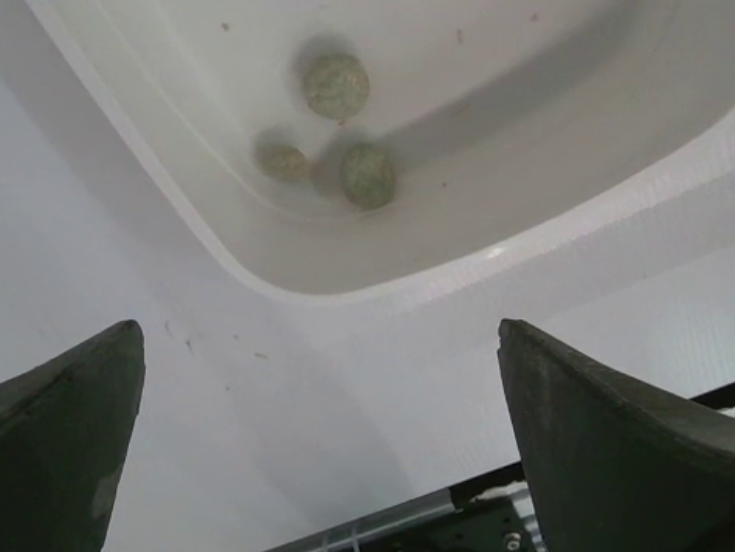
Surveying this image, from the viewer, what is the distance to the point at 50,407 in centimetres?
9.6

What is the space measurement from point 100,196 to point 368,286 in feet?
0.584

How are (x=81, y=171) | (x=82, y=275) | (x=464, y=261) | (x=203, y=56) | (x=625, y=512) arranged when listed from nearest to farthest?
(x=625, y=512), (x=464, y=261), (x=203, y=56), (x=81, y=171), (x=82, y=275)

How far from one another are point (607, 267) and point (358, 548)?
0.301m

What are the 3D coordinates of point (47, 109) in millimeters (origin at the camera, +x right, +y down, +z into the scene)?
(-182, -95, 327)

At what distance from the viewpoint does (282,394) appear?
430mm

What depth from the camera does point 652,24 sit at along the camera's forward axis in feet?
1.024

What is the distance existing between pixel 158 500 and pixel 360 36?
0.383m

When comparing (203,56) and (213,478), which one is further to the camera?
(213,478)

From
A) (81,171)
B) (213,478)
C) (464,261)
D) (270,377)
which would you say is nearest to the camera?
(464,261)

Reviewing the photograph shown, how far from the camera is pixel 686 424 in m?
0.086

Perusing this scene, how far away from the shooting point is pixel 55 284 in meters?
0.380

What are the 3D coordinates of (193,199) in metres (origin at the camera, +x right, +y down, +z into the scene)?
(-0.082, -0.036, 0.277)

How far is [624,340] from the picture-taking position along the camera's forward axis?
1.369 feet

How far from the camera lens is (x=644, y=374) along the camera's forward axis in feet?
1.416

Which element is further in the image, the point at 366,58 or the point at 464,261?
the point at 366,58

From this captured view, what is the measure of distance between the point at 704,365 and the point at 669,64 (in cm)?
22.4

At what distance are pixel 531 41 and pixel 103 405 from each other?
0.286 metres

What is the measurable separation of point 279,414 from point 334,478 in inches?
2.95

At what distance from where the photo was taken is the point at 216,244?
284 mm

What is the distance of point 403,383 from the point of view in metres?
0.429

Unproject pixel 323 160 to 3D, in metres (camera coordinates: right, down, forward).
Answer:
(-0.026, -0.066, 0.345)

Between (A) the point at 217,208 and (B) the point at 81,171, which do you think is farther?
(B) the point at 81,171
